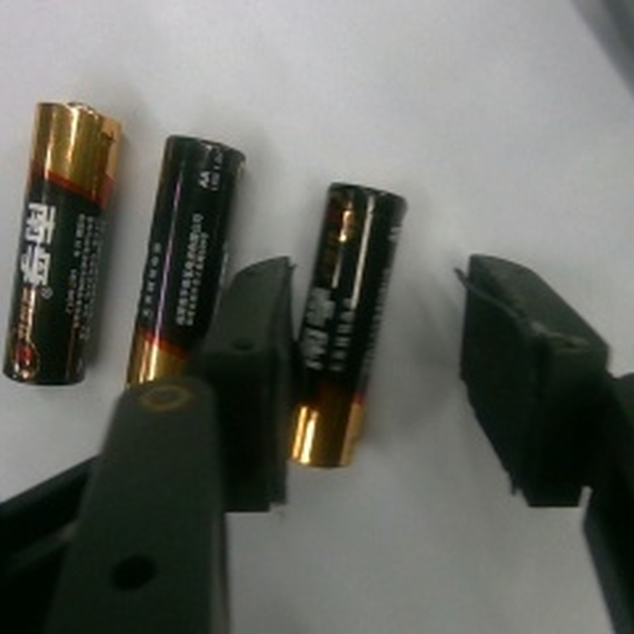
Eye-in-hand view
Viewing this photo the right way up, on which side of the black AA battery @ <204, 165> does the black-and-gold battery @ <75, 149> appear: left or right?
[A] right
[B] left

B

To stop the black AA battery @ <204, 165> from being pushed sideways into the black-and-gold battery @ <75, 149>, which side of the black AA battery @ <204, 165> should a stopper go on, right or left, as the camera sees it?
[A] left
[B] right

A

